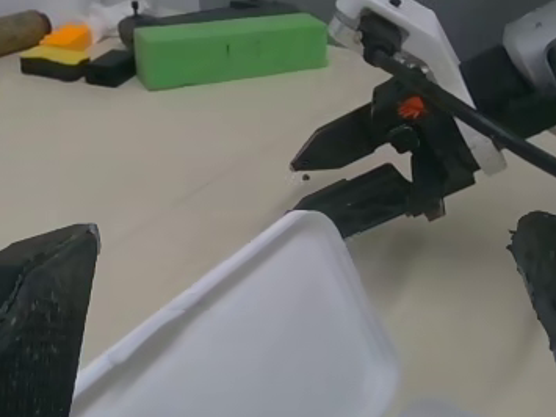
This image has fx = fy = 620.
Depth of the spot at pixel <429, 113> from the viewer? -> 291 millimeters
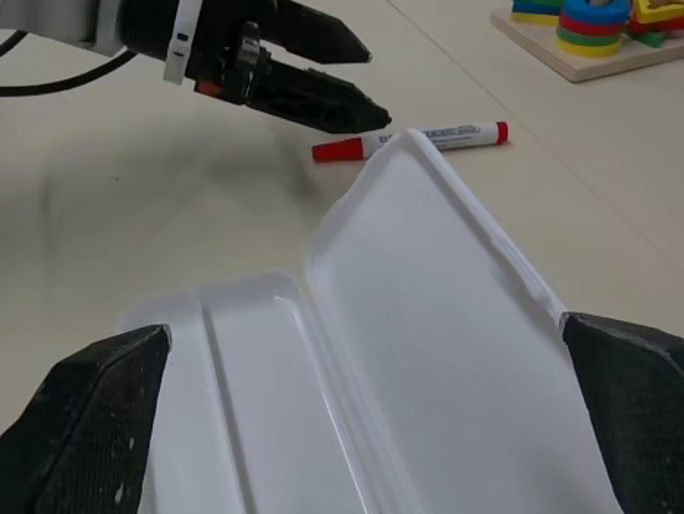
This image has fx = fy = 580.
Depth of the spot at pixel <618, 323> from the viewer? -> 93 millimeters
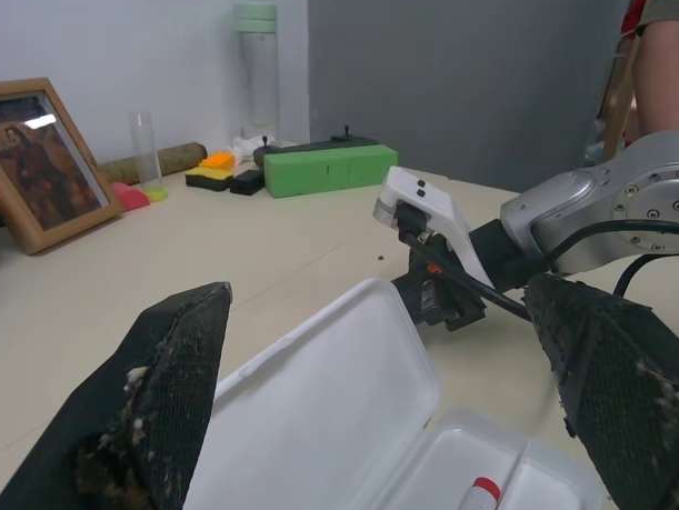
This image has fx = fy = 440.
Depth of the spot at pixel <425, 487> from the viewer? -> 224 millimeters
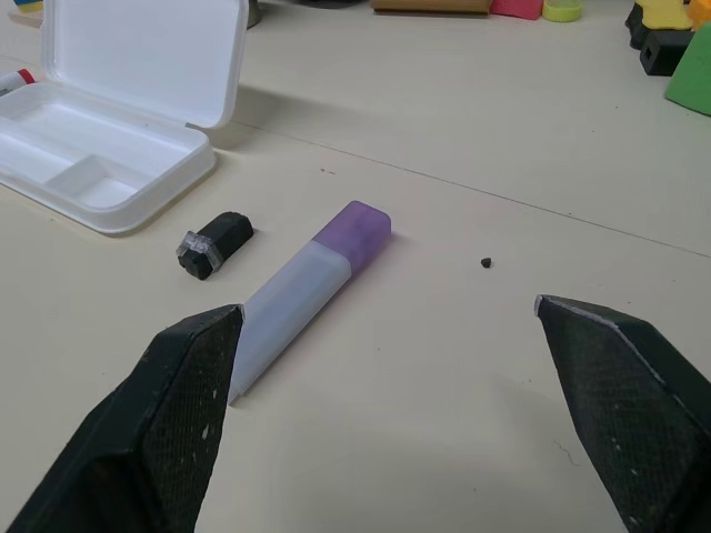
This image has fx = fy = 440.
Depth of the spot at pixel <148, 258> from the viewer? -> 228 millimeters
